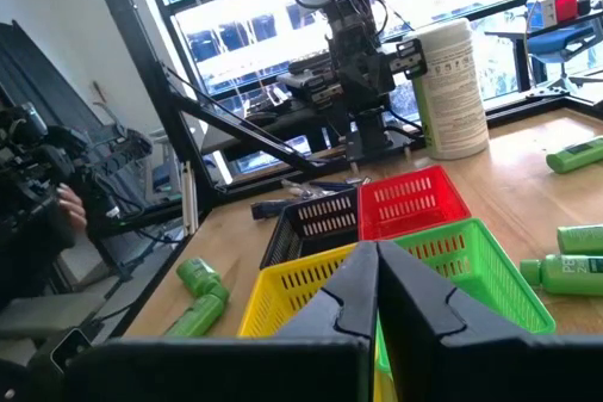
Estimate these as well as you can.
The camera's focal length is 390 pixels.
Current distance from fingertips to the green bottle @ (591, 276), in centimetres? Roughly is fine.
27 centimetres away.

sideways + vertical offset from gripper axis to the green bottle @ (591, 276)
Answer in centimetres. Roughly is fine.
Move the gripper 19 centimetres to the right and 12 centimetres down.

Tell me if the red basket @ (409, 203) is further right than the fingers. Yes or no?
Yes

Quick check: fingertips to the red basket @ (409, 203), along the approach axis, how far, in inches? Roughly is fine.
15 inches or so.

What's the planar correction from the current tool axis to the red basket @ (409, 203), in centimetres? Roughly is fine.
In gripper coordinates, pointing the fingers straight at the red basket @ (409, 203) calls for a shift of 8 centimetres to the right and 15 centimetres down.

